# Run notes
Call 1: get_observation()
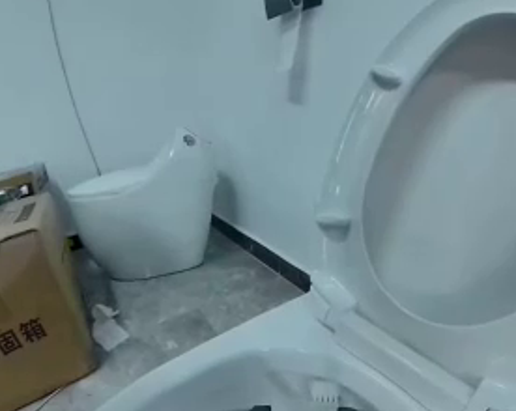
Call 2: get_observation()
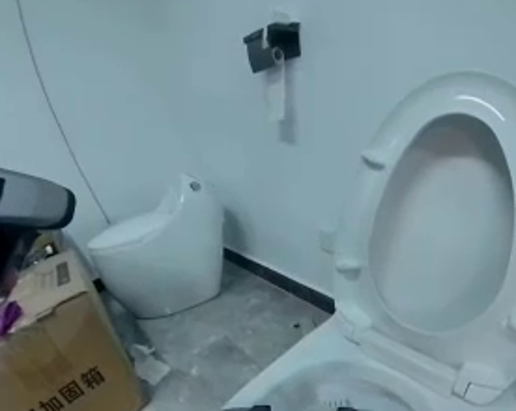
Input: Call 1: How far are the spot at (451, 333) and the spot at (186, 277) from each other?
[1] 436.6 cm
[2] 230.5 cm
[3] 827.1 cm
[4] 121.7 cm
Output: 4
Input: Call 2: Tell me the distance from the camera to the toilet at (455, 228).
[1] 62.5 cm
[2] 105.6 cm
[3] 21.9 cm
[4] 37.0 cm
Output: 4
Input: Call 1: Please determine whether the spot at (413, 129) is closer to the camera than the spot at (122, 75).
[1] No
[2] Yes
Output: 2
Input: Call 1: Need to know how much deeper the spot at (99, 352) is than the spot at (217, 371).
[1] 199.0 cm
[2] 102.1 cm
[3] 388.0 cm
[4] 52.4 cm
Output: 4
